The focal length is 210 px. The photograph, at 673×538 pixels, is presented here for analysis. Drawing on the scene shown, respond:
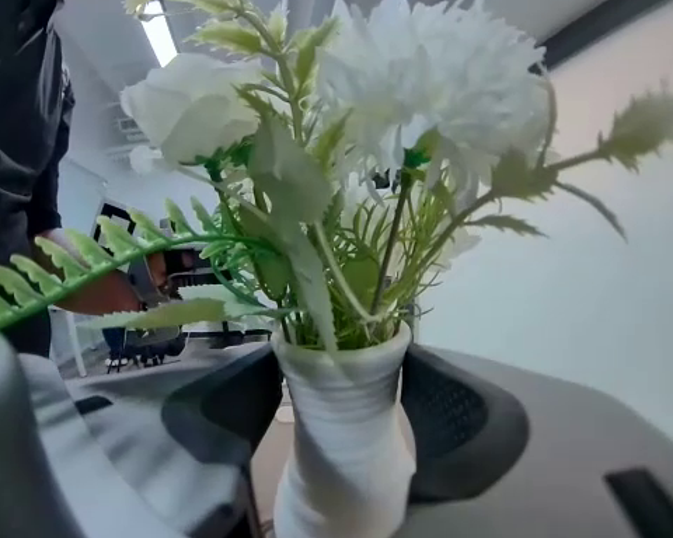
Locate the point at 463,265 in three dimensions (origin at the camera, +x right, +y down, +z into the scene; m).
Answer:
(0.590, -0.004, 0.901)

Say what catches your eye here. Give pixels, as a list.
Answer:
- ribbed white vase (338, 467)

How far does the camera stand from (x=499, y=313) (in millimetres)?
729

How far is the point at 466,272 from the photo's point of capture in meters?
0.89

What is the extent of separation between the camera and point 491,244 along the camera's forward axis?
2.431 feet

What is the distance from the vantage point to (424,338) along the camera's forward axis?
47.54 inches

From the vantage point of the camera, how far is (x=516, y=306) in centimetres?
65.3

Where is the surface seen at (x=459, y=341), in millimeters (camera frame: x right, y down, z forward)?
(596, 369, 947)

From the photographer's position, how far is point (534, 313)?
22.85 inches

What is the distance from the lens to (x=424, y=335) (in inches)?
47.44

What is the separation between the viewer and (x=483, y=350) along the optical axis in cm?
80.6
